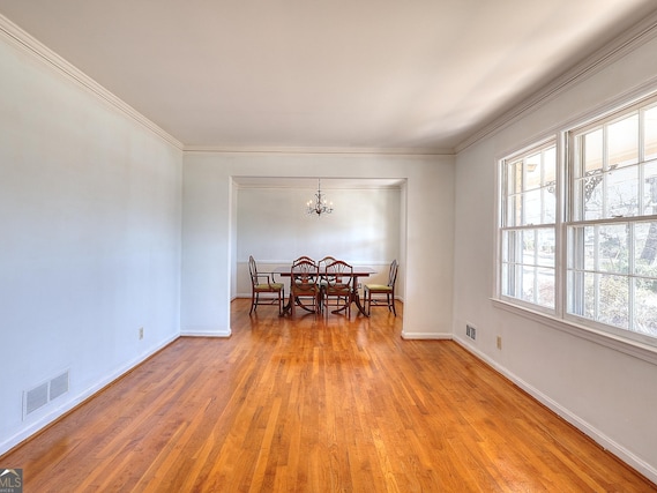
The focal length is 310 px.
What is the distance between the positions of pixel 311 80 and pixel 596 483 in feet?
9.73

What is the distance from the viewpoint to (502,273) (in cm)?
312

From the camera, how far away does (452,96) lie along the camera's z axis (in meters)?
2.60

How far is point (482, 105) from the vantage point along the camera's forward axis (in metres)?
2.78

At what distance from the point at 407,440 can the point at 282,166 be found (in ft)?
10.4

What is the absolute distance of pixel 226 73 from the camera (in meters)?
2.23

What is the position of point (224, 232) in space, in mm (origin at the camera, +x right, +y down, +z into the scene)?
(-1341, -179, 3950)

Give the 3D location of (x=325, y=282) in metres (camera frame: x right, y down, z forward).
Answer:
(-0.08, 0.68, 5.89)

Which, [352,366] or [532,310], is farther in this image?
[352,366]

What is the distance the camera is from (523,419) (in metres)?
2.23

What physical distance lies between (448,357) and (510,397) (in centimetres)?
90

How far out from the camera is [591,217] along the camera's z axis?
7.12 feet

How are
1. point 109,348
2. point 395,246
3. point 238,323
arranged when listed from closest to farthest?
point 109,348 → point 238,323 → point 395,246

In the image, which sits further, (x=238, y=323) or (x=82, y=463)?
(x=238, y=323)

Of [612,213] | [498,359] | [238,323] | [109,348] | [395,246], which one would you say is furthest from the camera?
[395,246]

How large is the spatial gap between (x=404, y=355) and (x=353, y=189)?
13.8 feet

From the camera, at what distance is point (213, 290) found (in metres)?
3.96

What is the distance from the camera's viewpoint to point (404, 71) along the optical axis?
222 centimetres

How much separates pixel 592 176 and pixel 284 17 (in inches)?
87.2

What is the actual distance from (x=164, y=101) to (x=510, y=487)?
3596 millimetres

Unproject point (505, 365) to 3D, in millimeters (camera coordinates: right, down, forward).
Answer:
(1639, 1106, 2949)

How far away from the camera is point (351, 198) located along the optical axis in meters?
6.91

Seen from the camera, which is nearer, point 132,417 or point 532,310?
point 132,417
